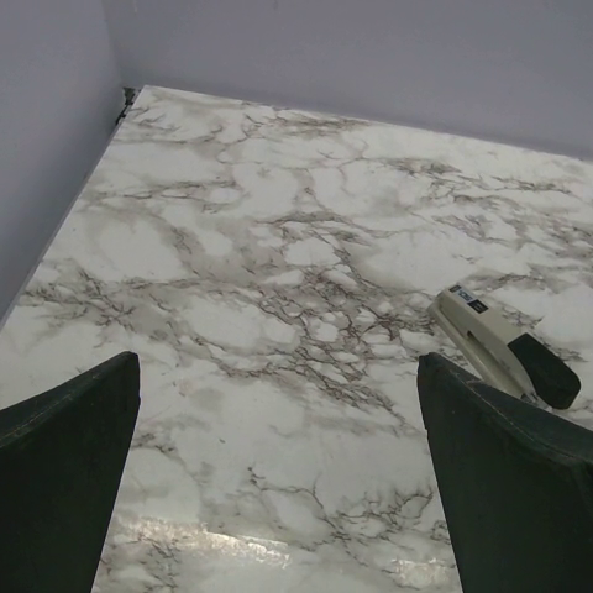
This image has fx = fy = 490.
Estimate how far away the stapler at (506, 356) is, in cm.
43.6
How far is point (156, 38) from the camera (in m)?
0.620
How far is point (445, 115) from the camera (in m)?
0.649
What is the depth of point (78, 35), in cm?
54.7
